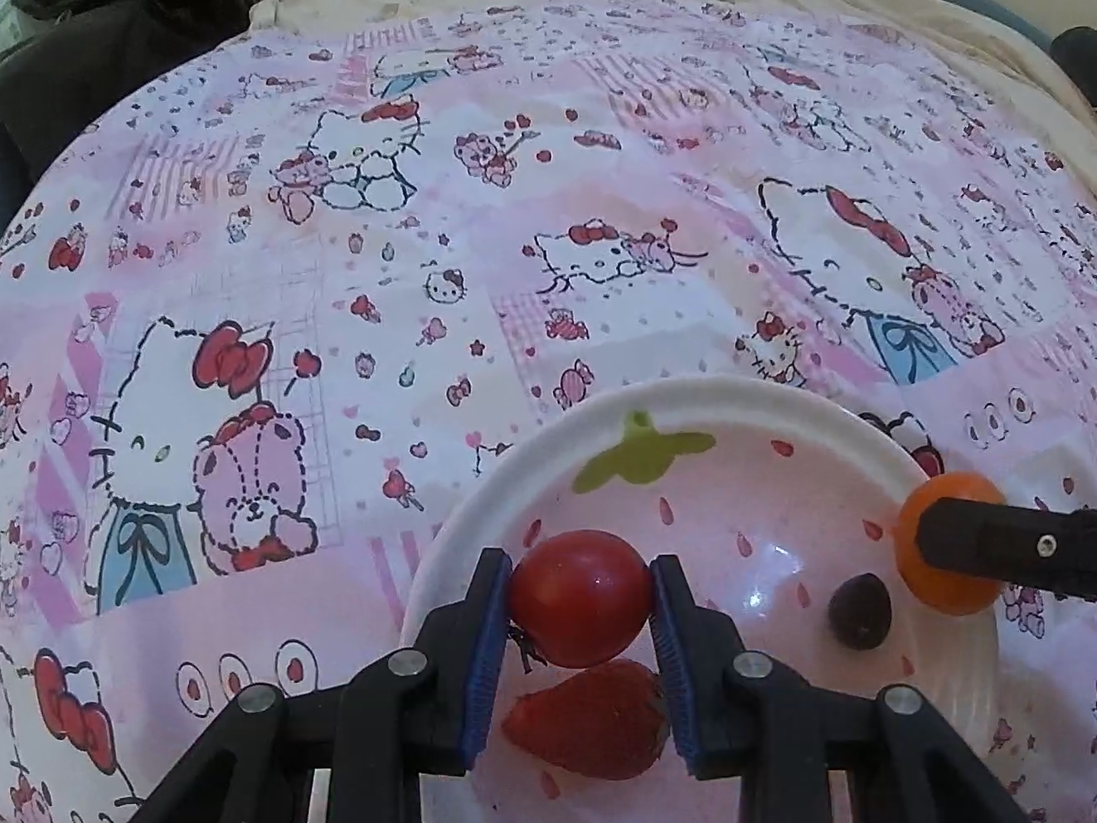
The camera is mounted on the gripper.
Of the bedspread at pixel (325, 238) and the dark grape at pixel (859, 609), the more distant from the viewpoint is the bedspread.
Of the plate at pixel (681, 412) and the strawberry at pixel (585, 723), the one sitting further away is the plate.
The width across the red tomato at pixel (580, 599) works out to 3 cm.
